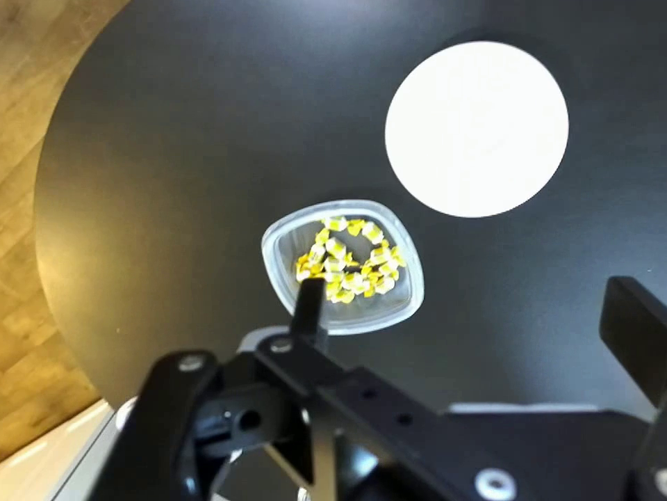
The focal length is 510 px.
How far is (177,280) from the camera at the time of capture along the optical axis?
0.693m

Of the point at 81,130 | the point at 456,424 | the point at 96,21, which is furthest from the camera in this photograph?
the point at 96,21

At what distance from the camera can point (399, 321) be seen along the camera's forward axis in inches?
26.04

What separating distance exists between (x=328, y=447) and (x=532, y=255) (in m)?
0.541

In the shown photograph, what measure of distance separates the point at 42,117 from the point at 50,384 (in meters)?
1.139

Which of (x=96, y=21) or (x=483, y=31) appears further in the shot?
(x=96, y=21)

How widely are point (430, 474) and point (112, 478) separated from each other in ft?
0.160

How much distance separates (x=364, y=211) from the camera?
0.568 m

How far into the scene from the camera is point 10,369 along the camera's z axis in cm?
216.0

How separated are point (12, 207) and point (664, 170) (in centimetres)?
186.9

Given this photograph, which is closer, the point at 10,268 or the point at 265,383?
the point at 265,383

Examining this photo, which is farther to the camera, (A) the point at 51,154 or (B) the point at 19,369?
(B) the point at 19,369

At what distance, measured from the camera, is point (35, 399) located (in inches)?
87.63

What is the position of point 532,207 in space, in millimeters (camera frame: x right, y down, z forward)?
(221, -48, 552)

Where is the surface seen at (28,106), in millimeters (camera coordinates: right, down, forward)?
(-885, -420, 1565)

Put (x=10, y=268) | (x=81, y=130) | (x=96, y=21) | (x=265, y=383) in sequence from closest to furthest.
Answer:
1. (x=265, y=383)
2. (x=81, y=130)
3. (x=96, y=21)
4. (x=10, y=268)

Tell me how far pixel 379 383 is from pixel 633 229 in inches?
21.86

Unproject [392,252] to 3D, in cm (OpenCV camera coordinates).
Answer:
(7.1, 0.2, 60.8)

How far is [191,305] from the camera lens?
712 millimetres

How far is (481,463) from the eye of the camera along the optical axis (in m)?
0.071

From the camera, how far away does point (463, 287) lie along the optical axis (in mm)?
621

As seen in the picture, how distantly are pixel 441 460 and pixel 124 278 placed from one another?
702 mm

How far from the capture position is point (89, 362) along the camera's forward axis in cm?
80.2
